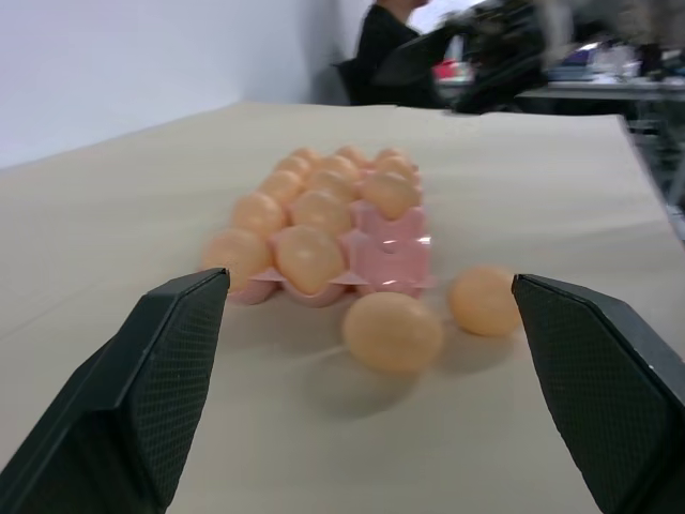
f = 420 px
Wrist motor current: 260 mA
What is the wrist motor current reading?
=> 260 mA
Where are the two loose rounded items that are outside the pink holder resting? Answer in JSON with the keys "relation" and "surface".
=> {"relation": "on", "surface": "table"}
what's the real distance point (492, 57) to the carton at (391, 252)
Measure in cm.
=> 15.4 cm
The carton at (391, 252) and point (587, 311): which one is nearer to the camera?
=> Point (587, 311)
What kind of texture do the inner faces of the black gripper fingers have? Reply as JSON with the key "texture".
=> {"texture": "fine grid of small bumps"}
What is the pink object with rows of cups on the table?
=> An egg carton
